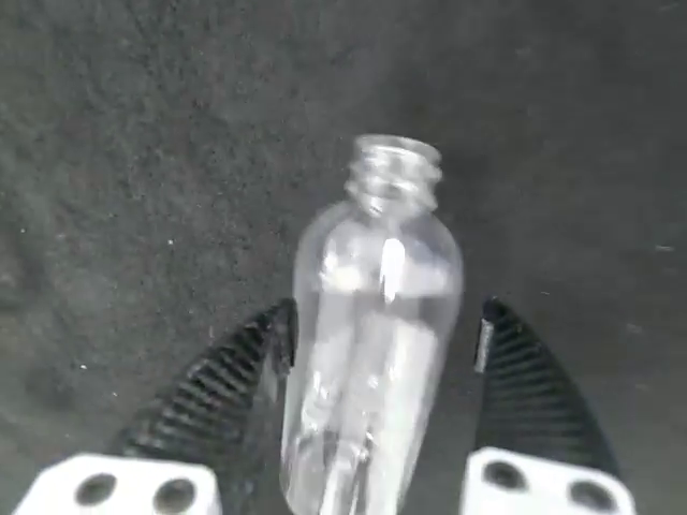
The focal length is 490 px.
depth at point (566, 50): 11.5 cm
point (121, 86) camera range: 12.2 cm
nearer the camera, point (446, 424) or point (126, 219): point (126, 219)
point (447, 418) z-depth: 16.9 cm
estimated depth of point (289, 211): 13.6 cm
camera range to point (607, 176): 12.8 cm
line length point (289, 211) to point (447, 418): 9.2 cm
